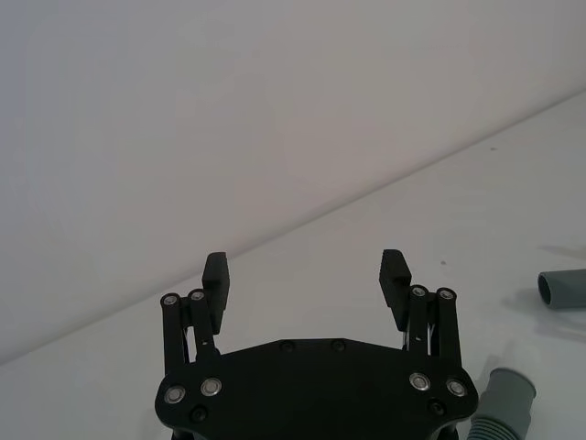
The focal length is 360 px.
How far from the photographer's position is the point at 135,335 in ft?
0.916

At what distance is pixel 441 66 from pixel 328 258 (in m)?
0.305

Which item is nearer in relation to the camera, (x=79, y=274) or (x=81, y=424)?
(x=81, y=424)

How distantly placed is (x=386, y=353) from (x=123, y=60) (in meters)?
0.258

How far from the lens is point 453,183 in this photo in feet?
1.451

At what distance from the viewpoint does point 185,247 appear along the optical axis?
0.340 m

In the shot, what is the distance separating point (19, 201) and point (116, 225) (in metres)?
0.068

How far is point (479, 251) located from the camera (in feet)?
1.078

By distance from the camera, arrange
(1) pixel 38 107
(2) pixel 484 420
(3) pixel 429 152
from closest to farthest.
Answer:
1. (2) pixel 484 420
2. (1) pixel 38 107
3. (3) pixel 429 152

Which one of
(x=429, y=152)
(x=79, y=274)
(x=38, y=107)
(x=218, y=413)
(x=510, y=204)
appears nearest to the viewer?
(x=218, y=413)

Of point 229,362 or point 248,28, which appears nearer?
point 229,362

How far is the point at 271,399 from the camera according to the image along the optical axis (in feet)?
0.296

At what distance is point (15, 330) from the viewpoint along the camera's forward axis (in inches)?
11.02

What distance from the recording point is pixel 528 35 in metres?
0.526

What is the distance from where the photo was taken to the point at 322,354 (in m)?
0.103

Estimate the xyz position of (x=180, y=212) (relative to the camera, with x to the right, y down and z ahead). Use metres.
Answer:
(-0.101, -0.008, 0.325)

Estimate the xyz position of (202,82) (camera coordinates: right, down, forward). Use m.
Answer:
(-0.072, -0.112, 0.291)

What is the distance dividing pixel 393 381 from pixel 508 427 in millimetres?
133

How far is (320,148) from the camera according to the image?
15.52 inches

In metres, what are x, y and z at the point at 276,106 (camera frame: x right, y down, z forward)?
(-0.015, -0.108, 0.339)

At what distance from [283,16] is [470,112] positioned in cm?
35.3

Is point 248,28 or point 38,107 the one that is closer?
point 38,107
